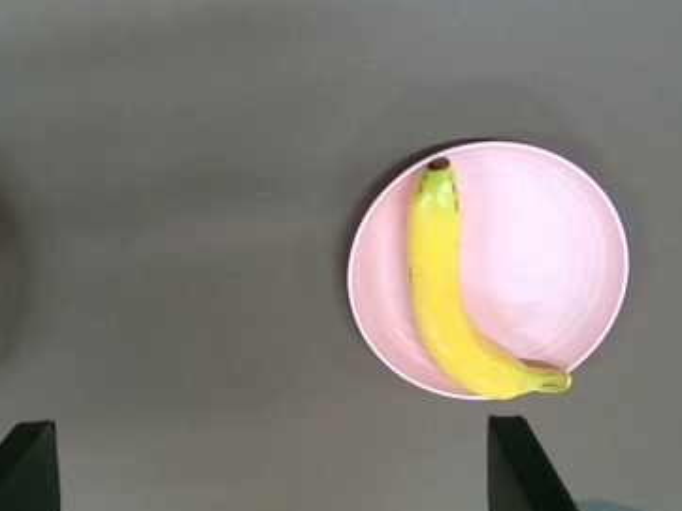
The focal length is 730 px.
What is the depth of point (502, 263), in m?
0.535
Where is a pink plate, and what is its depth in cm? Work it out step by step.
Position in the image: (545, 264)
Edges: (352, 309), (621, 223)
Apparent size = √((621 - 352)² + (309 - 223)²) = 282 px
Actual size ≈ 20.0 cm
Distance from the camera = focal length · actual size / apparent size = 730 · 20.0 / 282 = 51.8 cm
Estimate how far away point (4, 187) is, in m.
0.527
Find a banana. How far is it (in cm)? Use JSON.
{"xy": [460, 349], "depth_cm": 51.9}
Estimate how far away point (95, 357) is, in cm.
56.5
